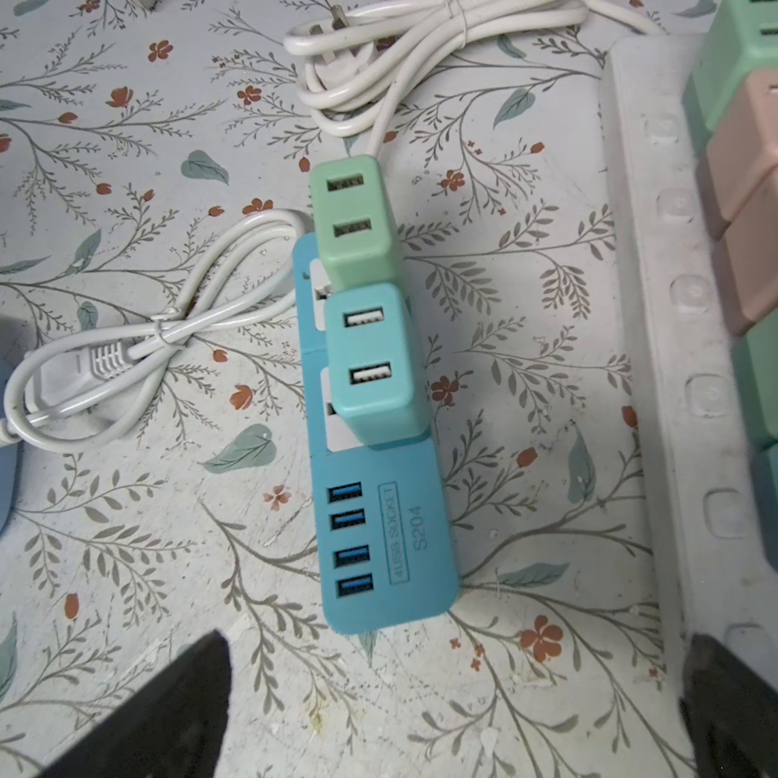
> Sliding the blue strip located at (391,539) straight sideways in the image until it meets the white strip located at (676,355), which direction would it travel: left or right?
right
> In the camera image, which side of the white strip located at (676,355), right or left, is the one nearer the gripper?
left
